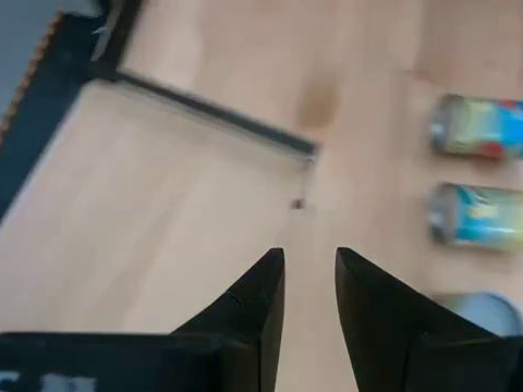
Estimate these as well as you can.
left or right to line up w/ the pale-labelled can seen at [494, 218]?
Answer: right
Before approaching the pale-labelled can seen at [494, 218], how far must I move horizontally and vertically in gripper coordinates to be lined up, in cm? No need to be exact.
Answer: right by 21 centimeters / down by 8 centimeters
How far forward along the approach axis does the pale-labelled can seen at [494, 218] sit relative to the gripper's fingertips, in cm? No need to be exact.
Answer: 23 centimeters
